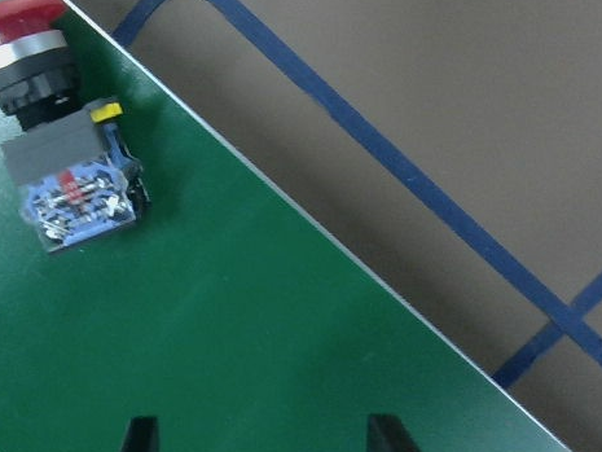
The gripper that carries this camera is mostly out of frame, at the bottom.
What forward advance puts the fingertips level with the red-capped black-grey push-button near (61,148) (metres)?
That'd be 0.045 m.
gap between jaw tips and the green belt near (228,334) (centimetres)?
It's 6.8 cm.
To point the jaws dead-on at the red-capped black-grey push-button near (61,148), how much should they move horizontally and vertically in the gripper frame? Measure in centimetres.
You'd move 6.3 cm to the left and 8.0 cm up.
